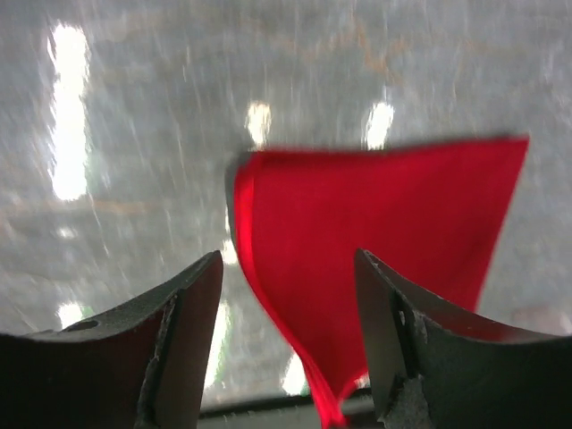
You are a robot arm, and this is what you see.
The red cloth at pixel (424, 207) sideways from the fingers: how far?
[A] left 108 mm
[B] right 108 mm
B

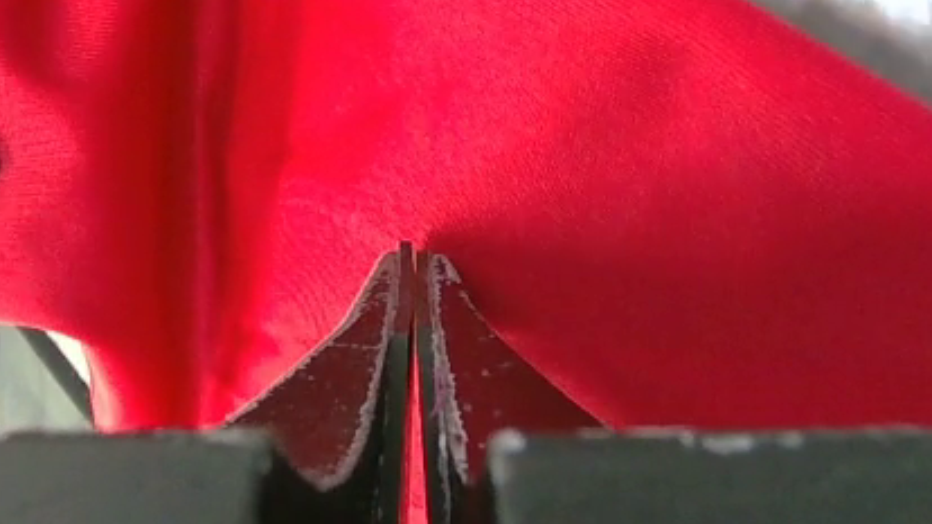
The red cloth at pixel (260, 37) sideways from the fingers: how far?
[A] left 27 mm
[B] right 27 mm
A

